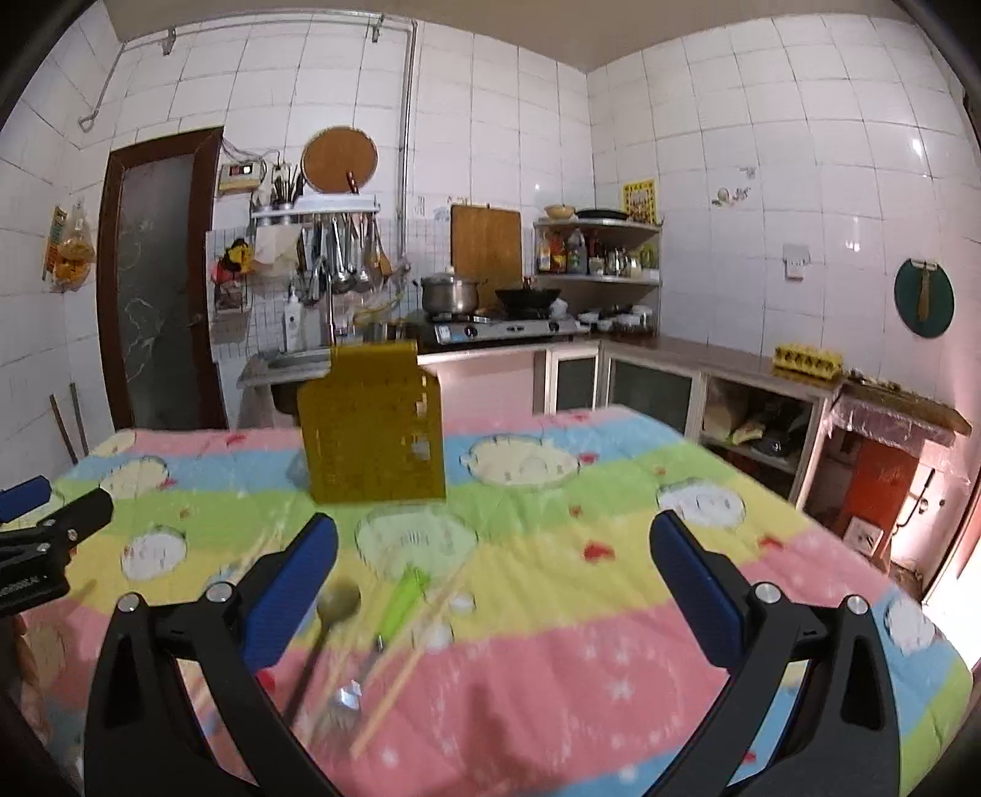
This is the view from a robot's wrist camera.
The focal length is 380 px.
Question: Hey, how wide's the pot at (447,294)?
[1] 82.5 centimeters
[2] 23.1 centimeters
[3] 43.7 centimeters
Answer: 2

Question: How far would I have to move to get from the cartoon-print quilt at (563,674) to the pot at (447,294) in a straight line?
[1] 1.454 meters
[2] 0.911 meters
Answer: 1

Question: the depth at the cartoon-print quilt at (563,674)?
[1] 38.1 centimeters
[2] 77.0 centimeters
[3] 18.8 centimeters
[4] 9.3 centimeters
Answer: 3

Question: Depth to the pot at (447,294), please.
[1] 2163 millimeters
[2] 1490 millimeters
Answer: 2

